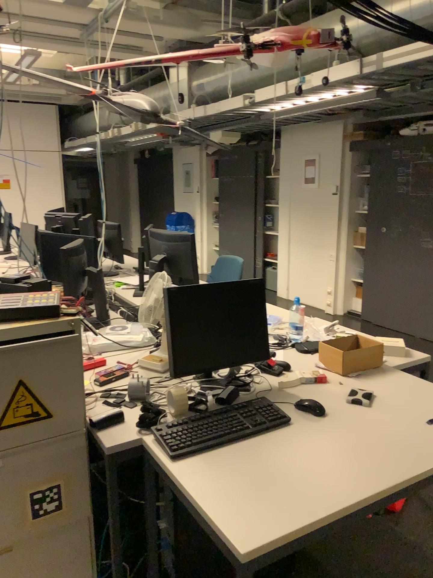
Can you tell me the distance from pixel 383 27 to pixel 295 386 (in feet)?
4.87

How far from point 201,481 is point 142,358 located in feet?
3.31

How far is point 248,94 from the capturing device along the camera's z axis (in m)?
3.83

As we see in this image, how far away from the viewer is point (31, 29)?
386 centimetres

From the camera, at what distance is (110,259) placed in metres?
4.14

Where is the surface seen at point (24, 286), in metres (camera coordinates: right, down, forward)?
(-0.69, 0.01, 1.73)

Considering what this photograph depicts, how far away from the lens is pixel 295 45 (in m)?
1.87

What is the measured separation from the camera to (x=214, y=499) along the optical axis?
125 cm

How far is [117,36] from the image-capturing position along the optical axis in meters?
3.66

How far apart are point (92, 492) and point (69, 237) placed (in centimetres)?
194

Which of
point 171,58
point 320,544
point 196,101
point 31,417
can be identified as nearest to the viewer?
point 31,417

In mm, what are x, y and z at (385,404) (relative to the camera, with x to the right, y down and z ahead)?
(634, 452, 1786)

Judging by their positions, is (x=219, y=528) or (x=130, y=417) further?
(x=130, y=417)

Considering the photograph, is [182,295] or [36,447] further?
[182,295]

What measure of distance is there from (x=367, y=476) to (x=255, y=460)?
320mm

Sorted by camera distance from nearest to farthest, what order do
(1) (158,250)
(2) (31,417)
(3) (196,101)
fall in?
(2) (31,417)
(1) (158,250)
(3) (196,101)

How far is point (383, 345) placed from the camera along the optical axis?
2.31 m

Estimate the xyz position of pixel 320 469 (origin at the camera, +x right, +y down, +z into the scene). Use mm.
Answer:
(300, 535, 1373)

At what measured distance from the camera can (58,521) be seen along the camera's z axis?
1641mm

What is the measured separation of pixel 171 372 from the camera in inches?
74.6

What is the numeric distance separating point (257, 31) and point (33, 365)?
156cm

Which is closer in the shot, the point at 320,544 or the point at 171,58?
the point at 171,58

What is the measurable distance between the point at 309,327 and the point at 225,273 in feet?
3.67
